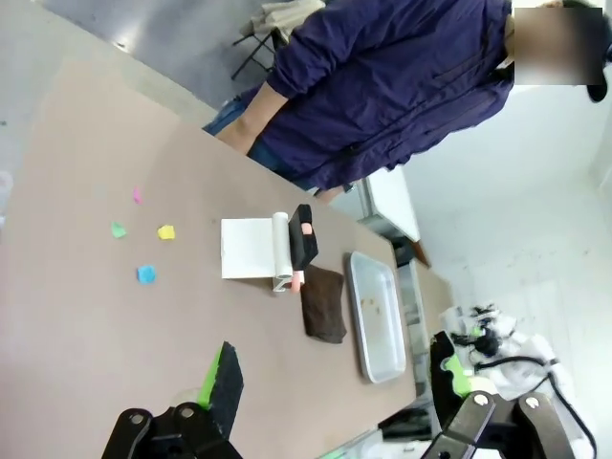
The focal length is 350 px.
Of the point at [387, 406] and the point at [273, 11], nearest the camera position is the point at [387, 406].
The distance from the camera to the point at [128, 25] is 152.9 cm.
The range from the camera to the point at [110, 366] is 33.3 cm.
Relative to the camera, the point at [366, 301] sits at a depth of 95.7 cm.
